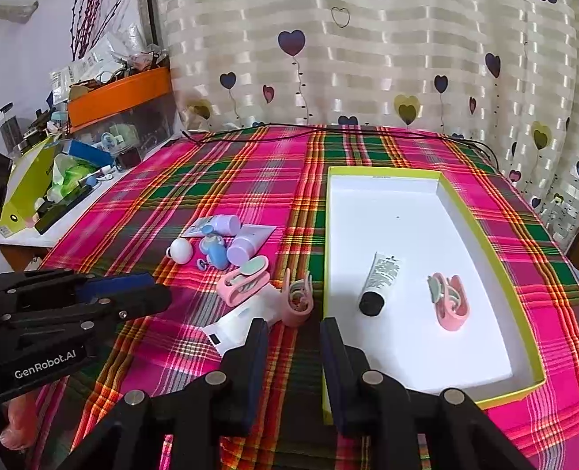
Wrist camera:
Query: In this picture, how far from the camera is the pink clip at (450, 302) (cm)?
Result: Roughly 17.3 cm from the viewpoint.
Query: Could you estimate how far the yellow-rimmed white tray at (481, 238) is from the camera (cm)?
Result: The camera is 21.0 cm from the yellow-rimmed white tray at (481, 238).
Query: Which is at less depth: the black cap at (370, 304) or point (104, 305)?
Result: Point (104, 305) is nearer.
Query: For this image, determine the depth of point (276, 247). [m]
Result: Maybe 0.272 m.
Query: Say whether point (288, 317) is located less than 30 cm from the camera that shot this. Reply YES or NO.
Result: YES
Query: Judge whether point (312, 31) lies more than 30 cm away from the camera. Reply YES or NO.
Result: YES
